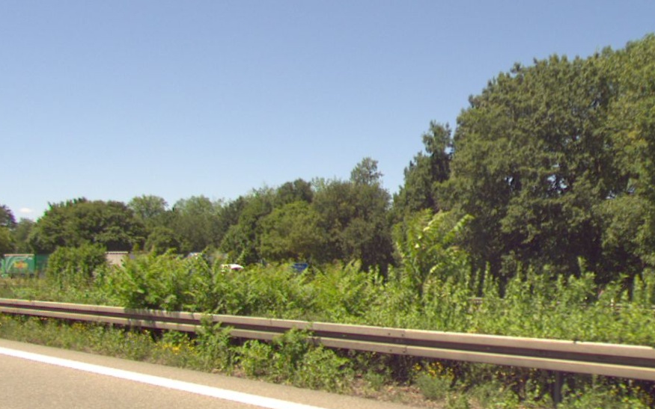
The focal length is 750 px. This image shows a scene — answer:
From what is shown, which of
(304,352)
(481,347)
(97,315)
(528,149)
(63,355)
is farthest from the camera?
(528,149)

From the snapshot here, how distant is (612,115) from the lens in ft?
146

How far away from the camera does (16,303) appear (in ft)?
57.4

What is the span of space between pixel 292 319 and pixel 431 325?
2.34 metres

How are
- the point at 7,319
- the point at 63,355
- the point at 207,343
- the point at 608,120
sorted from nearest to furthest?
the point at 207,343 < the point at 63,355 < the point at 7,319 < the point at 608,120

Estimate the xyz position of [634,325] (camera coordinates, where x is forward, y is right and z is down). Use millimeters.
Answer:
(6916, 3006, 1144)

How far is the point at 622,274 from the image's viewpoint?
783cm

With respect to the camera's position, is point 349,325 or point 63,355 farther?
point 63,355

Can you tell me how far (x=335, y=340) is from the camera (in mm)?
9416

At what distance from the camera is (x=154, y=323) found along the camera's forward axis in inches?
510

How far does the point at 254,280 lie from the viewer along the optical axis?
11576mm

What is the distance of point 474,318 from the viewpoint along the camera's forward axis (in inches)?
358

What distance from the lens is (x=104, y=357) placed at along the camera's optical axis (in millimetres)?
12152

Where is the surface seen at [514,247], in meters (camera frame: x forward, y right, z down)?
(59.28, 15.27, 3.36)

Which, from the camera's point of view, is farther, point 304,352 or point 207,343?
point 207,343

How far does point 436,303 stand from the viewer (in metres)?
8.70

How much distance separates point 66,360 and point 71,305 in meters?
3.43

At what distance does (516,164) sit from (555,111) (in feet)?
15.1

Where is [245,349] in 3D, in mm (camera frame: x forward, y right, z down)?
(10868, -1125, 2025)

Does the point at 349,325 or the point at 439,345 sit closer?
the point at 439,345

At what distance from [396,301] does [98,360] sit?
15.8ft

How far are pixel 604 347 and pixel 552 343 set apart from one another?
56 centimetres

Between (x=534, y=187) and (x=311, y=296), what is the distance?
4095cm
